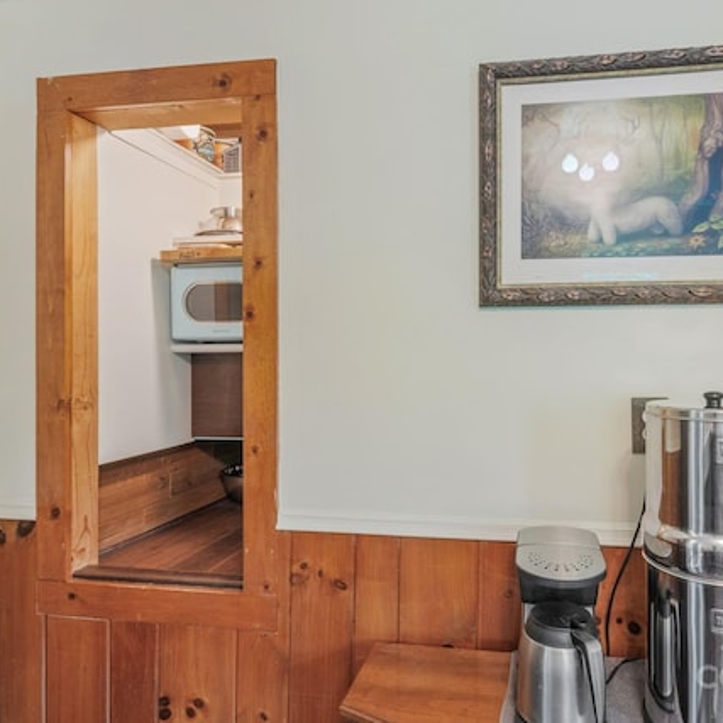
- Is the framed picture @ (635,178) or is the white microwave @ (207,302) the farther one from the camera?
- I'd go with the white microwave.
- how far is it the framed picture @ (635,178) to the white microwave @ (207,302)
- Approximately 126.4 cm.
